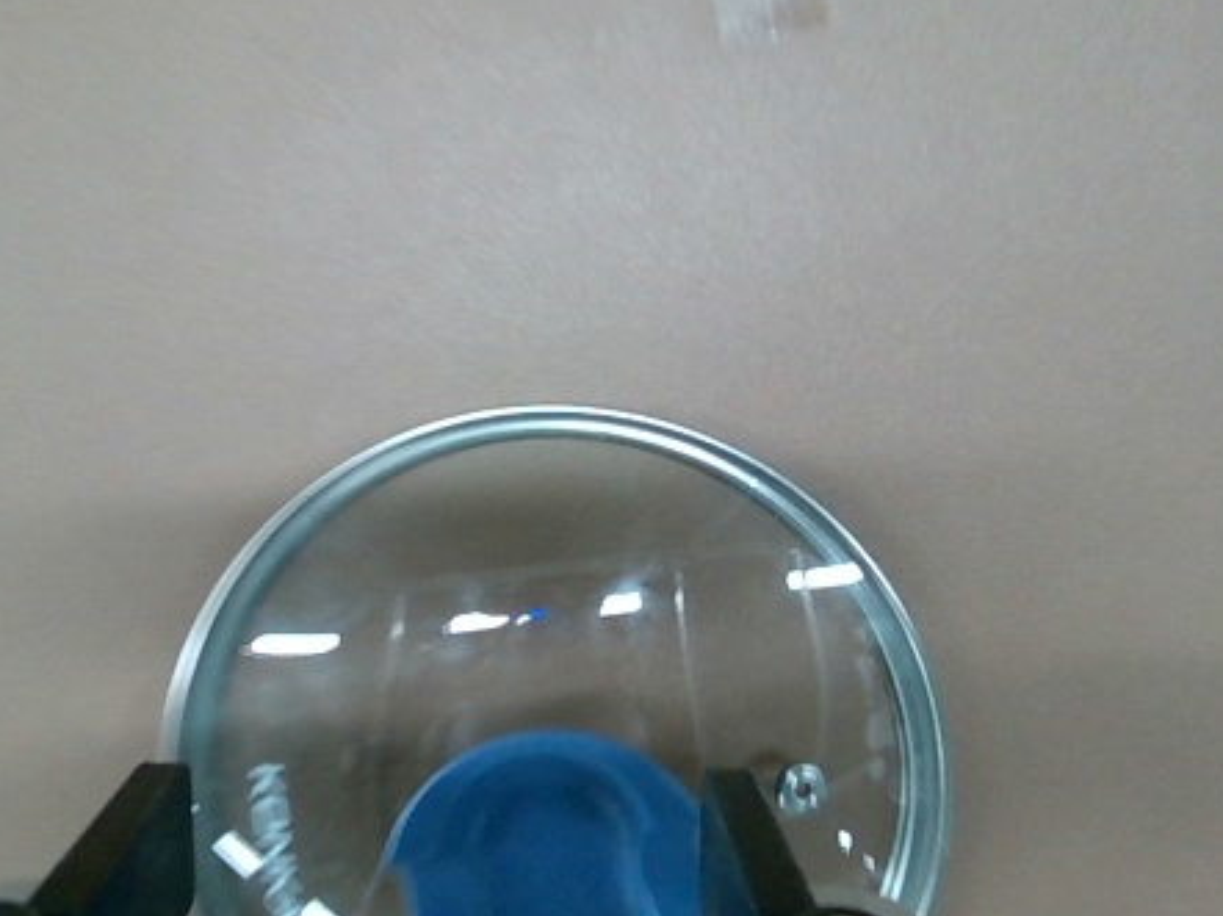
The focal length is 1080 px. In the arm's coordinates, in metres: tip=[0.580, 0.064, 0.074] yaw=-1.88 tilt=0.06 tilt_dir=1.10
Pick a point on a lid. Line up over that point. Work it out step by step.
Lid: at (460, 690)
Spot straight below the gripper: (462, 748)
Gap right in the image ≈ -0.006 m
Gap up in the image ≈ -0.008 m (measured parallel to the ground, though from here the point appears above the landing spot)
Image right, in the arm's axes = (cos(yaw), sin(yaw)) = (cos(-1.88), sin(-1.88)) = (-0.304, -0.953)
Image up, in the arm's axes = (-sin(yaw), cos(yaw)) = (0.953, -0.304)
Move = gap right × image right + gap up × image up = -0.006 × (-0.304, -0.953) + (-0.008) × (0.953, -0.304) = (-0.006, 0.008) m
Target = tip + move = (0.580, 0.064) + (-0.006, 0.008) = (0.574, 0.072) m
Distance to move = √((-0.006)² + 0.008²) = 0.010 m
Lined up before moving (within 0.02 m)? 0.010 < 0.02, so yes
